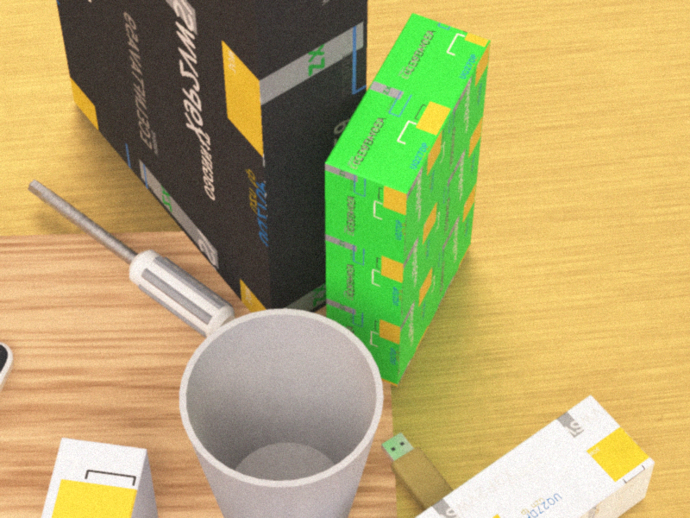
How distant is the cup seen at [282, 414] from the USB stick seen at [416, 471] (cm)?
=> 7.0 cm.
How far away does the cup seen at [282, 414] sit from the point where this was shot (cm)?
=> 96.9 cm.
So how far away from us is the box seen at [405, 190] in this picture (cm)?
=> 86.8 cm.
how far away is the spot at pixel [172, 16] from the camera in this shot
(in cm)
=> 89.7 cm.
The screwdriver seen at [152, 272] and the spot at pixel [295, 487]: which is further from the camera?
=> The screwdriver seen at [152, 272].
Is the USB stick seen at [416, 471] at a shallower depth than the spot at pixel [466, 16]?
=> Yes.
Given the spot at pixel [650, 27] and the spot at pixel [369, 299], return the one closer to the camera.
=> The spot at pixel [369, 299].
From the screwdriver seen at [152, 272], how far is the box seen at [405, 190] (cm)?
=> 20.2 cm.
